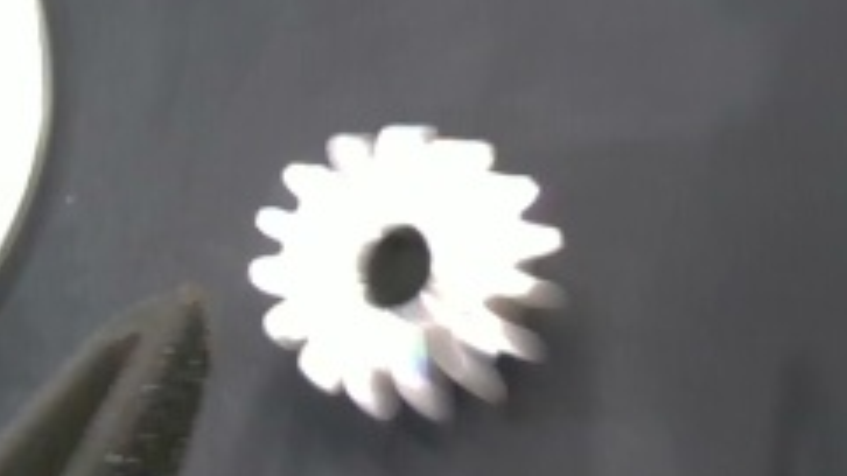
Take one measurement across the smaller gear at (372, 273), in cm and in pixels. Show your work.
True size: about 4.8 cm
Edge pixels: (250, 273), (530, 273)
Size in the image = 530 - 250 = 280 px
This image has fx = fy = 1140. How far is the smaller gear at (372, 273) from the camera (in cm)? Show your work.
Distance = focal length * true size / size in the image = 1140 * 4.8 / 280 = 19.5 cm
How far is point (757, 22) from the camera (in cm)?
22.2
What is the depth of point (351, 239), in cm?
19.4
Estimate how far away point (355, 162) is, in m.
0.193
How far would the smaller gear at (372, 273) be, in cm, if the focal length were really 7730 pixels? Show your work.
Distance = focal length * true size / size in the image = 7730 * 4.8 / 280 = 132.5 cm
